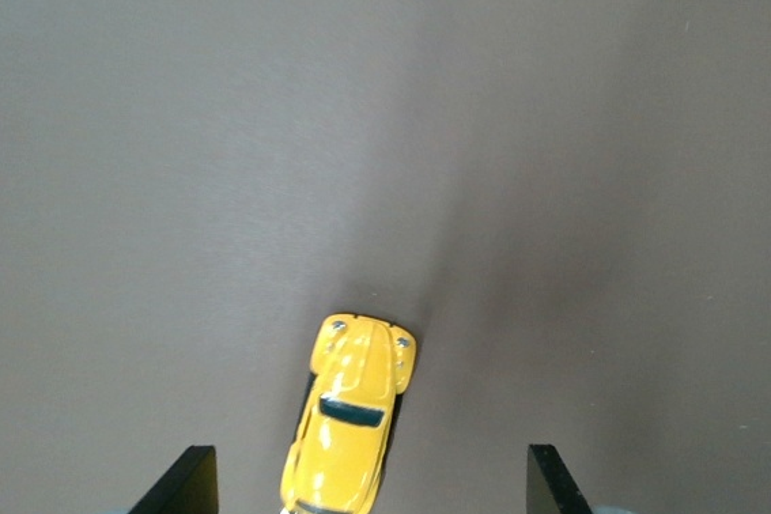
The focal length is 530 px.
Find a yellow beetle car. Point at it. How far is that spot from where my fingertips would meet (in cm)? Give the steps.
Where the fingertips would meet: at (373, 455), depth ≈ 16.4 cm
Yellow beetle car: at (362, 365), depth ≈ 23.6 cm
Forward = object depth - fingertip depth = 23.6 - 16.4 = 7.2 cm
Right of the fingertips ≈ -1.0 cm
Down from the fingertips ≈ -1.3 cm
Distance = √(forward² + right² + down²) = √(7.2² + (-1.0)² + (-1.3)²) = 7.4 cm
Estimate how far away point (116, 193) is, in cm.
25.2
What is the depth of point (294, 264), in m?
0.257
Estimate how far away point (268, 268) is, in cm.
25.7
